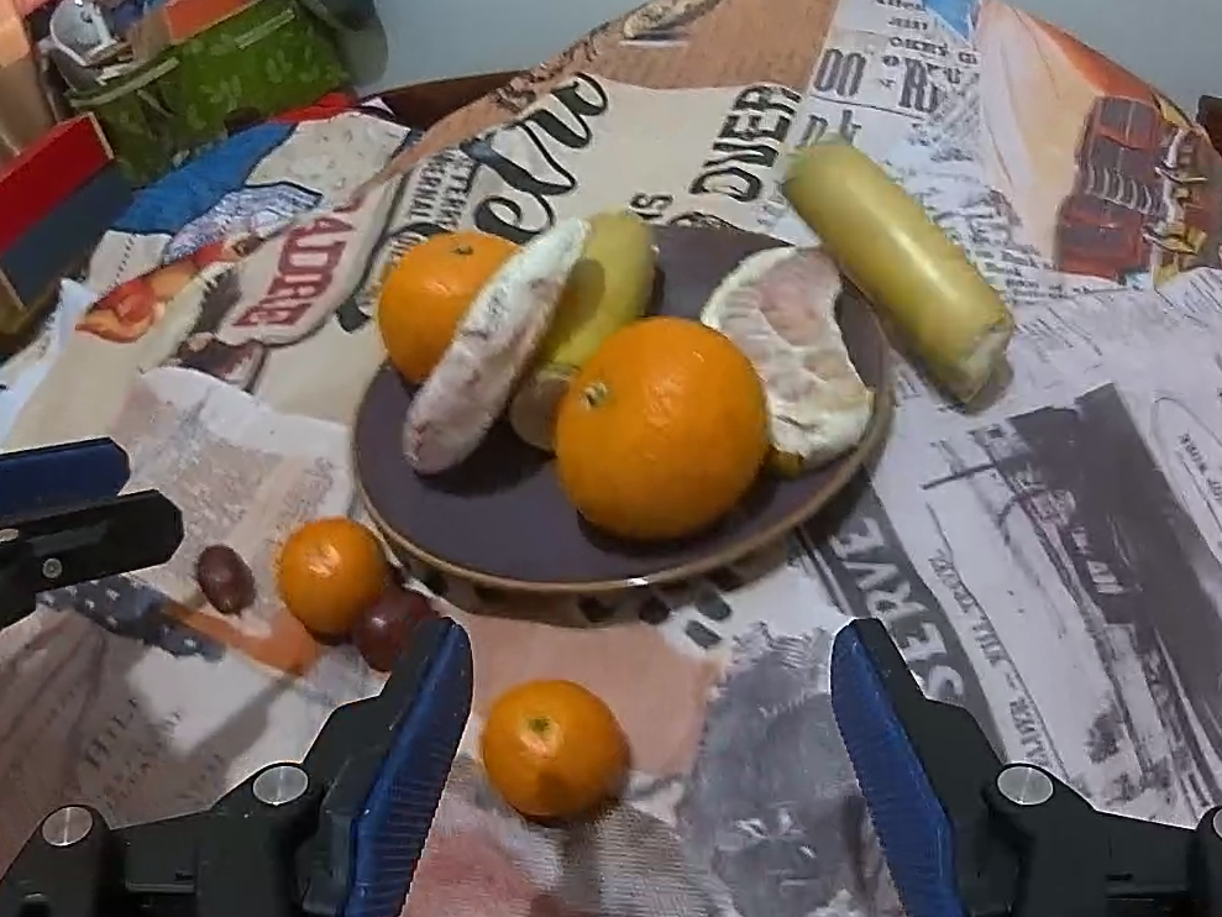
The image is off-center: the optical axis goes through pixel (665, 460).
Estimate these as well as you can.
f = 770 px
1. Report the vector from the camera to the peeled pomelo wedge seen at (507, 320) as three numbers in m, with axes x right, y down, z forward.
(-0.042, -0.039, 0.224)
